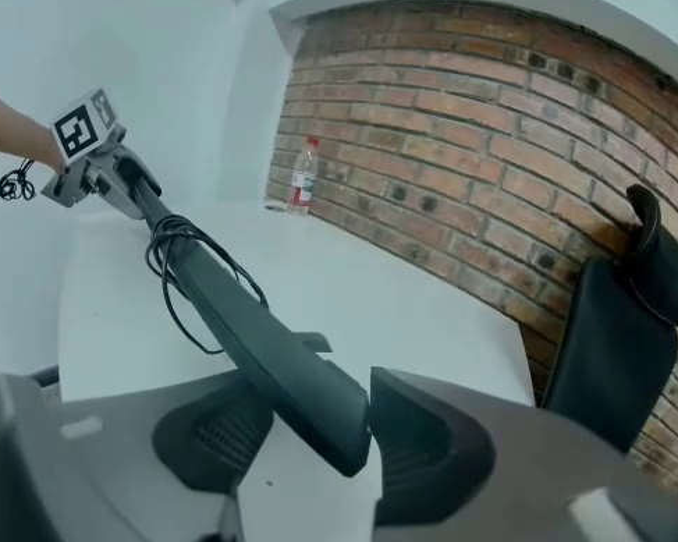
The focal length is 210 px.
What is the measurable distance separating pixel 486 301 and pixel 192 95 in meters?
1.03

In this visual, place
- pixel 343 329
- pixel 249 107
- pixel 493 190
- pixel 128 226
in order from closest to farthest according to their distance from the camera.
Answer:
1. pixel 343 329
2. pixel 128 226
3. pixel 493 190
4. pixel 249 107

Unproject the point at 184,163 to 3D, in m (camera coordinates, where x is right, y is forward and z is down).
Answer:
(-0.526, 0.570, -0.370)

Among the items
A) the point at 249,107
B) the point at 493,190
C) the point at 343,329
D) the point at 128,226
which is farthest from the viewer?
the point at 249,107

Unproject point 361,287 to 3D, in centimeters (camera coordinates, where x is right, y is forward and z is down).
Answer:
(3.6, 33.9, 2.7)

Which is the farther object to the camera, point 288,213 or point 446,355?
point 288,213

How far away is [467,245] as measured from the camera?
434mm

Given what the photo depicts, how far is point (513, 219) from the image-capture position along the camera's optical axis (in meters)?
0.37

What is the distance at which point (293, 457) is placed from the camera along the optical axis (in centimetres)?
11.1

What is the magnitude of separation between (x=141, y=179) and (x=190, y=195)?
1.555 feet

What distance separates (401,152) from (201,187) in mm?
669

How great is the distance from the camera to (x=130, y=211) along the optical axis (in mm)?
208

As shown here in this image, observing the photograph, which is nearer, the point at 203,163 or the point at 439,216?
the point at 439,216

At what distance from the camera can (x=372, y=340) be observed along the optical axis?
238 mm

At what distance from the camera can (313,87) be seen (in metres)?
0.54

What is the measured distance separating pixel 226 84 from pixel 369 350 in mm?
803

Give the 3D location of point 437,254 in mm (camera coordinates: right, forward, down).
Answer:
(233, 475, -39)

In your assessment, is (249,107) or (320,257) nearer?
(320,257)

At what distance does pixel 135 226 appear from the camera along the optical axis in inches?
11.81

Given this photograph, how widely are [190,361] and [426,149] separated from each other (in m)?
0.56

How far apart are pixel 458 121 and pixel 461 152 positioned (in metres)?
0.07

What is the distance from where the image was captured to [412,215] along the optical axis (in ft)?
1.60

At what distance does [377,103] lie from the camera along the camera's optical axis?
18.05 inches
